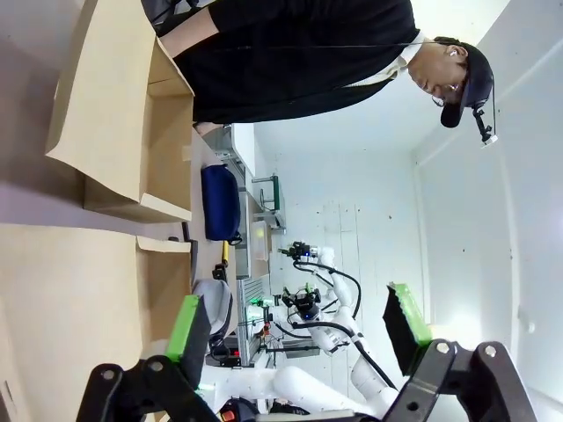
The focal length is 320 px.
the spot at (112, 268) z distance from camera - 0.28 m
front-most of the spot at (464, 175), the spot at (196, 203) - the spot at (196, 203)
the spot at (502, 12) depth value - 1.50 m
